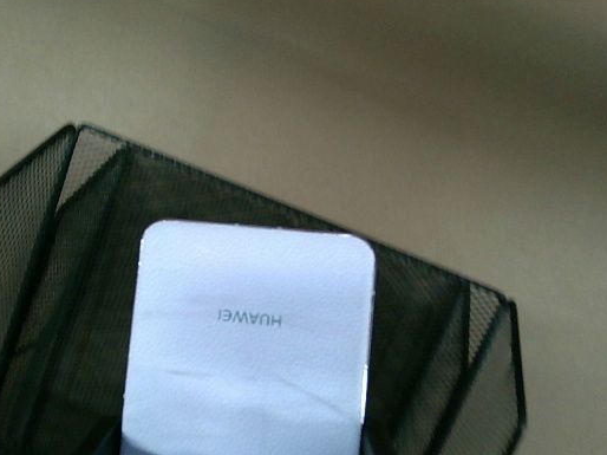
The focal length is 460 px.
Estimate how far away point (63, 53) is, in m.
0.300
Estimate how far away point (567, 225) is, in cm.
30.4
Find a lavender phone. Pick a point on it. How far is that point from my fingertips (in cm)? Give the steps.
Where the fingertips would meet: at (244, 435), depth ≈ 16.4 cm
Lavender phone: at (248, 374), depth ≈ 14.1 cm
Forward = object depth - fingertip depth = 14.1 - 16.4 = -2.3 cm
Right of the fingertips ≈ 0.3 cm
Down from the fingertips ≈ -2.7 cm
Total distance = sqrt(forward^2 + right^2 + down^2) = sqrt((-2.3)^2 + 0.3^2 + (-2.7)^2) = 3.6 cm
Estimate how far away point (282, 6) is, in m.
0.295
